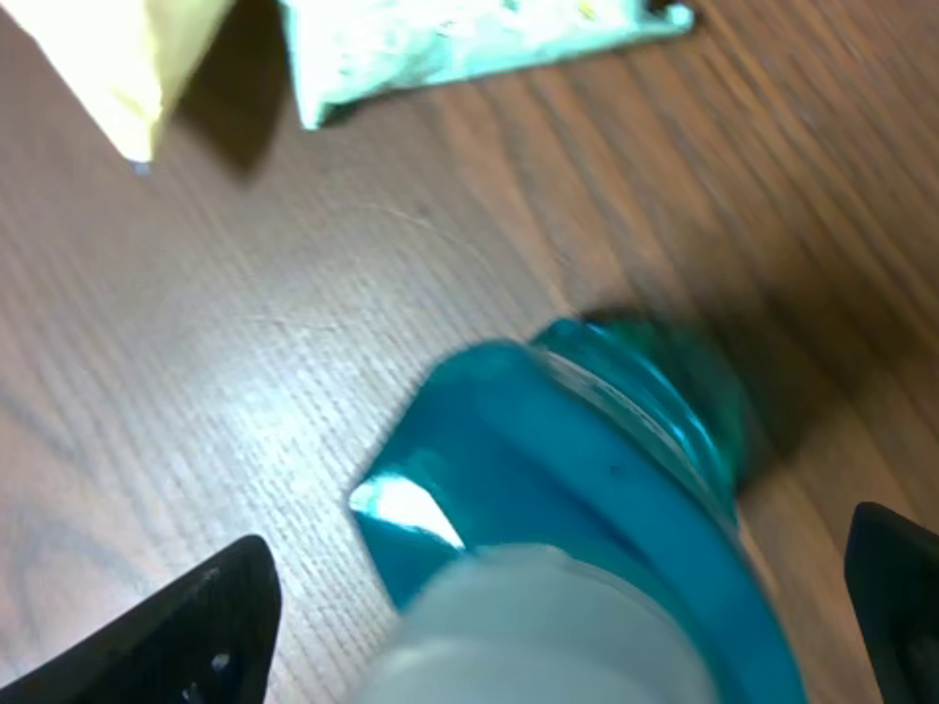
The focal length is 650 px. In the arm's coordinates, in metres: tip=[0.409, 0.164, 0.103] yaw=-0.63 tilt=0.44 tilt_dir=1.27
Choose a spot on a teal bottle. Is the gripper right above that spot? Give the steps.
Teal bottle: at (567, 445)
Spot straight below the gripper: (593, 448)
Offset right in the picture ≈ 0.007 m (measured in the arm's xy plane; from this camera angle, the point appears left of the landing spot)
Offset up in the picture ≈ 0.023 m
Picture right, in the arm's axes = (cos(yaw), sin(yaw)) = (cos(-0.63), sin(-0.63)) = (0.808, -0.589)
Picture up, in the arm's axes = (-sin(yaw), cos(yaw)) = (0.589, 0.808)
Move = offset right × picture right + offset up × picture up = 0.007 × (0.808, -0.589) + 0.023 × (0.589, 0.808) = (0.019, 0.014) m
New position = tip + move = (0.409, 0.164) + (0.019, 0.014) = (0.428, 0.178) m
Length of the move = √(0.019² + 0.014²) = 0.024 m
Lined up (within 0.02 m)? 0.024 ≥ 0.02, so no
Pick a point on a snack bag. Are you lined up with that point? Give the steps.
Snack bag: at (121, 38)
Spot straight below the gripper: (593, 448)
Offset right in the picture ≈ -0.126 m
Offset up in the picture ≈ 0.116 m
Picture right, in the arm's axes = (cos(yaw), sin(yaw)) = (cos(-0.63), sin(-0.63)) = (0.808, -0.589)
Picture up, in the arm's axes = (-sin(yaw), cos(yaw)) = (0.589, 0.808)
Move = offset right × picture right + offset up × picture up = -0.126 × (0.808, -0.589) + 0.116 × (0.589, 0.808) = (-0.033, 0.168) m
New position = tip + move = (0.409, 0.164) + (-0.033, 0.168) = (0.376, 0.332) m
Length of the move = √((-0.033)² + 0.168²) = 0.171 m
Lined up (within 0.02 m)? 0.171 ≥ 0.02, so no
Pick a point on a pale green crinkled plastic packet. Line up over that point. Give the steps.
Pale green crinkled plastic packet: at (377, 40)
Spot straight below the gripper: (593, 448)
Offset right in the picture ≈ -0.061 m
Offset up in the picture ≈ 0.120 m
Picture right, in the arm's axes = (cos(yaw), sin(yaw)) = (cos(-0.63), sin(-0.63)) = (0.808, -0.589)
Picture up, in the arm's axes = (-sin(yaw), cos(yaw)) = (0.589, 0.808)
Move = offset right × picture right + offset up × picture up = -0.061 × (0.808, -0.589) + 0.120 × (0.589, 0.808) = (0.021, 0.133) m
New position = tip + move = (0.409, 0.164) + (0.021, 0.133) = (0.430, 0.297) m
Length of the move = √(0.021² + 0.133²) = 0.135 m
Lined up to begin with (within 0.02 m)? 0.135 ≥ 0.02, so no
